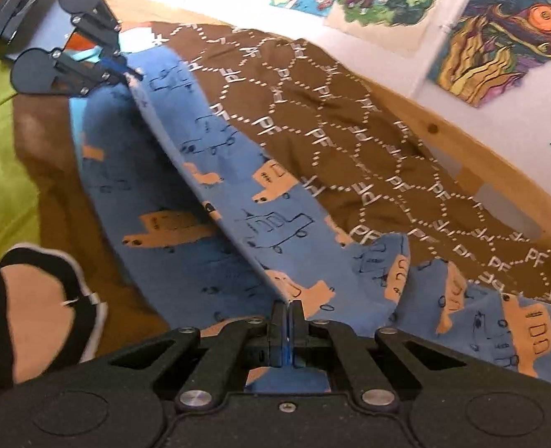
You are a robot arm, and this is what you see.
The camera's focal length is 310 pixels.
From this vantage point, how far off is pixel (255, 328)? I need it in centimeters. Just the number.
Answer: 9.7
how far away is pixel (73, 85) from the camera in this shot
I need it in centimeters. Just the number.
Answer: 22.4
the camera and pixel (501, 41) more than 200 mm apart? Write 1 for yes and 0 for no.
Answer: 1
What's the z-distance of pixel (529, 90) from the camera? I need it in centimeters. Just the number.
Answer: 40.4
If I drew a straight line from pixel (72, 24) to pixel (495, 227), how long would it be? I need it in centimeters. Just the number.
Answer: 60.8
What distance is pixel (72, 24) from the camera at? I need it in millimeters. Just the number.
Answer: 191
